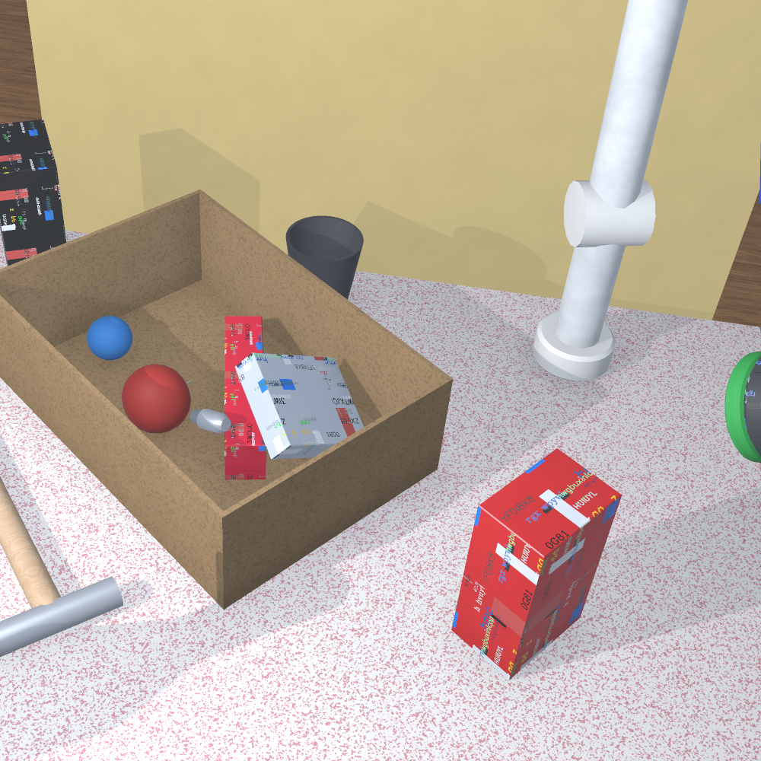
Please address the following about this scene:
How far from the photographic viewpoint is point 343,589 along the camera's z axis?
0.988 metres

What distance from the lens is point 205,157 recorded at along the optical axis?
1501mm

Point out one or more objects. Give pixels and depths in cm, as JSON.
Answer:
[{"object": "cup", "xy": [326, 246], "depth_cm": 127.2}]

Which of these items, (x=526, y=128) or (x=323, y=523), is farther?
(x=526, y=128)

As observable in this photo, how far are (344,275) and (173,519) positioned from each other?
375 millimetres

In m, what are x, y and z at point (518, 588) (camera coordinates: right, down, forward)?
(0.106, 0.159, 0.866)

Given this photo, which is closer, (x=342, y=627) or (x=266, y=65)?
(x=342, y=627)

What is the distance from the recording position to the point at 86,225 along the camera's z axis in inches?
62.98

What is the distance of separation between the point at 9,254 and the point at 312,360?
36.9 centimetres

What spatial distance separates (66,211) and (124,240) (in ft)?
1.518

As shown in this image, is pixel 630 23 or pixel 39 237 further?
pixel 39 237

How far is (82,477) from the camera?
3.470ft

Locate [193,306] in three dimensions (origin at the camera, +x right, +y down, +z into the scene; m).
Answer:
(-0.207, -0.082, 1.250)

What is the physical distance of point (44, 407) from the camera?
3.556 ft

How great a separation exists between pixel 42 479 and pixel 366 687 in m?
0.367

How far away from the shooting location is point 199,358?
3.900 feet

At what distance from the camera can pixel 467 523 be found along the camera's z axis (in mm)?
1055

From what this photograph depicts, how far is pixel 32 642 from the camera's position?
91.2 centimetres
